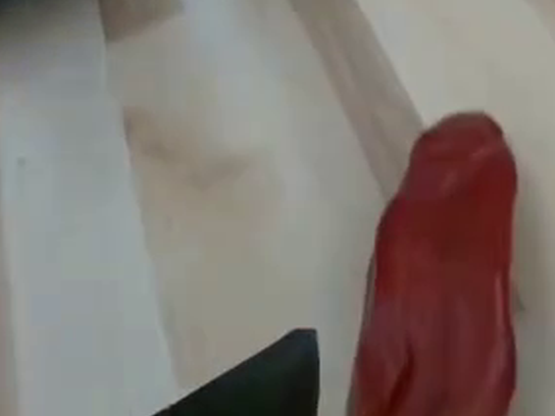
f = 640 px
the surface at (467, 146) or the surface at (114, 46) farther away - The surface at (114, 46)
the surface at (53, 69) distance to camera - 254 millimeters
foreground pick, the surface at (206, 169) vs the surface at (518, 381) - The surface at (518, 381)
